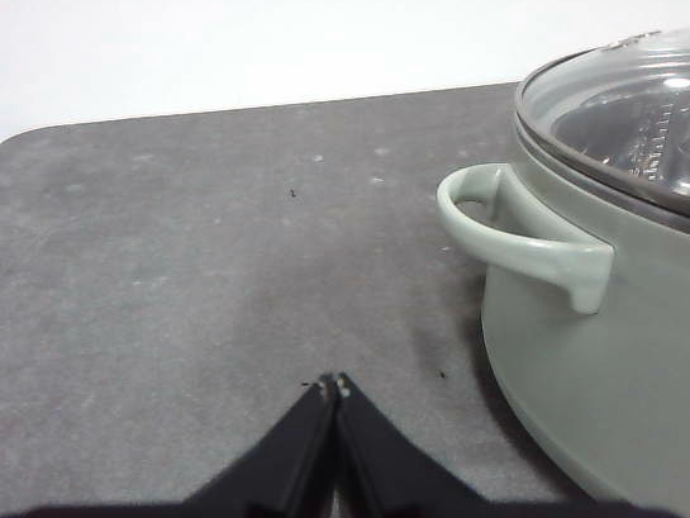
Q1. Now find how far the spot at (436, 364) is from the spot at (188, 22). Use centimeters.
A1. 56.7 cm

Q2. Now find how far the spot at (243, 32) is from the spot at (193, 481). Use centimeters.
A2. 59.2 cm

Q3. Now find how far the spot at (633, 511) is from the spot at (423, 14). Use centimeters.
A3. 74.1 cm

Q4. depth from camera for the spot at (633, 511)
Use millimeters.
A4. 56 mm

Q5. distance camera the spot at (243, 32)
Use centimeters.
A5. 70.8 cm

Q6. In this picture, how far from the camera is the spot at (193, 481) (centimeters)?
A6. 25.3 cm

